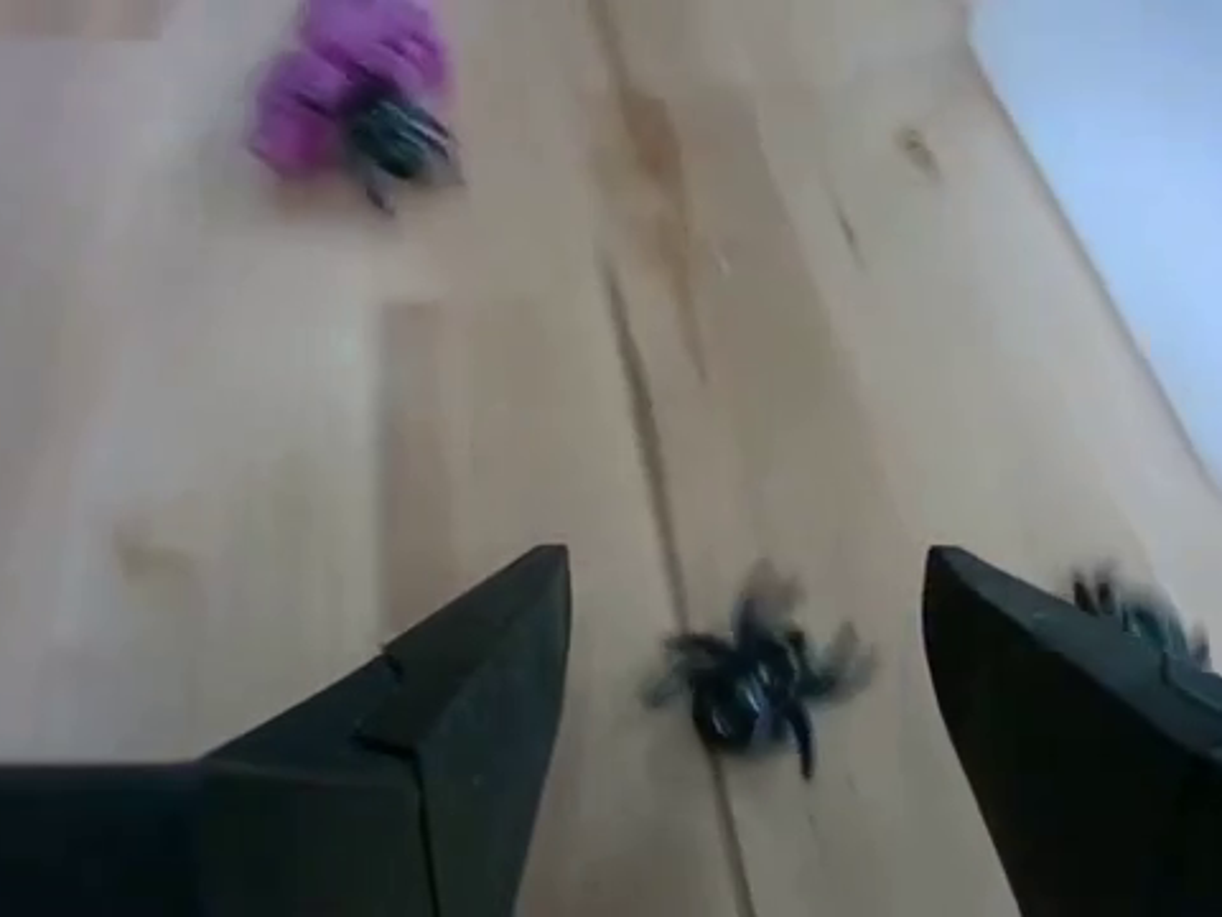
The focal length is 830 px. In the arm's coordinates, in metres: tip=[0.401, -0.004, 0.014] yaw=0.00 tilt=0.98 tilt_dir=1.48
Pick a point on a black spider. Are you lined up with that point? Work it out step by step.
Black spider: at (757, 686)
Where the gripper would land if lowered straight down: (734, 657)
Offset right in the picture ≈ 0.004 m
Offset up in the picture ≈ -0.004 m
Picture right, in the arm's axes = (cos(yaw), sin(yaw)) = (cos(0.00), sin(0.00)) = (1.000, 0.000)
Picture up, in the arm's axes = (-sin(yaw), cos(yaw)) = (0.000, 1.000)
Move = offset right × picture right + offset up × picture up = 0.004 × (1.000, 0.000) + (-0.004) × (0.000, 1.000) = (0.004, -0.004) m
New position = tip + move = (0.401, -0.004) + (0.004, -0.004) = (0.405, -0.008) m
Length of the move = √(0.004² + (-0.004)²) = 0.006 m
Lined up (within 0.02 m)? 0.006 < 0.02, so yes
